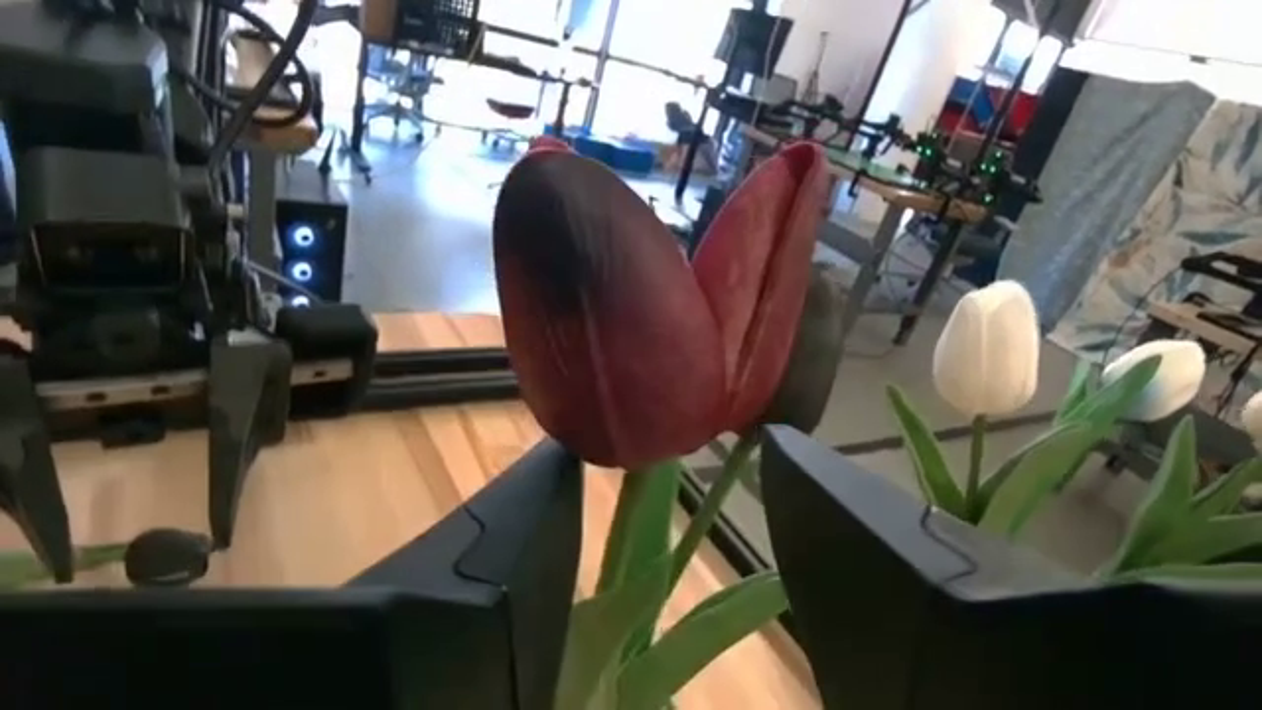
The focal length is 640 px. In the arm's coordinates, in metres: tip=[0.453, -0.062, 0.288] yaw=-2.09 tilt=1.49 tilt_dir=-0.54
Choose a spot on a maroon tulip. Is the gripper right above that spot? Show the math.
Maroon tulip: pixel (651, 338)
Spot straight below the gripper: (688, 456)
Offset right in the image ≈ -0.013 m
Offset up in the image ≈ -0.006 m (as if seen from straight overhead; perspective puts the point's pixel above the landing spot)
Image right, in the arm's axes = (cos(yaw), sin(yaw)) = (cos(-2.09), sin(-2.09)) = (-0.496, -0.868)
Image up, in the arm's axes = (-sin(yaw), cos(yaw)) = (0.868, -0.496)
Move = offset right * image right + offset up * image up = -0.013 * (-0.496, -0.868) + (-0.006) * (0.868, -0.496) = (0.001, 0.014) m
New position = tip + move = (0.453, -0.062) + (0.001, 0.014) = (0.454, -0.048) m
Distance to move = sqrt(0.001^2 + 0.014^2) = 0.014 m
Lined up (within 0.02 m)? 0.014 < 0.02, so yes
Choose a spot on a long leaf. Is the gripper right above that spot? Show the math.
Long leaf: pixel (752, 602)
Spot straight below the gripper: (688, 456)
Offset right in the image ≈ 0.034 m
Offset up in the image ≈ 0.025 m (as if seen from straight overhead; perspective puts the point's pixel below the landing spot)
Image right, in the arm's axes = (cos(yaw), sin(yaw)) = (cos(-2.09), sin(-2.09)) = (-0.496, -0.868)
Image up, in the arm's axes = (-sin(yaw), cos(yaw)) = (0.868, -0.496)
Move = offset right * image right + offset up * image up = 0.034 * (-0.496, -0.868) + 0.025 * (0.868, -0.496) = (0.005, -0.042) m
New position = tip + move = (0.453, -0.062) + (0.005, -0.042) = (0.458, -0.104) m
Distance to move = sqrt(0.005^2 + (-0.042)^2) = 0.042 m
Lined up (within 0.02 m)? 0.042 >= 0.02, so no
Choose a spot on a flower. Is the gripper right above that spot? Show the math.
Flower: pixel (988, 342)
Spot straight below the gripper: (688, 456)
Offset right in the image ≈ 0.114 m
Offset up in the image ≈ 0.104 m
Image right, in the arm's axes = (cos(yaw), sin(yaw)) = (cos(-2.09), sin(-2.09)) = (-0.496, -0.868)
Image up, in the arm's axes = (-sin(yaw), cos(yaw)) = (0.868, -0.496)
Move = offset right * image right + offset up * image up = 0.114 * (-0.496, -0.868) + 0.104 * (0.868, -0.496) = (0.034, -0.151) m
New position = tip + move = (0.453, -0.062) + (0.034, -0.151) = (0.487, -0.213) m
Distance to move = sqrt(0.034^2 + (-0.151)^2) = 0.155 m
Lined up (within 0.02 m)? 0.155 >= 0.02, so no
